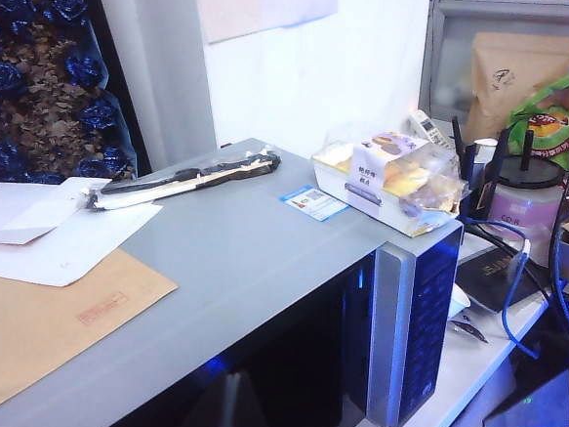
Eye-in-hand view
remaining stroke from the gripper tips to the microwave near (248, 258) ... 0.241 metres.
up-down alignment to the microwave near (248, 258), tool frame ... Down: 0.147 metres.
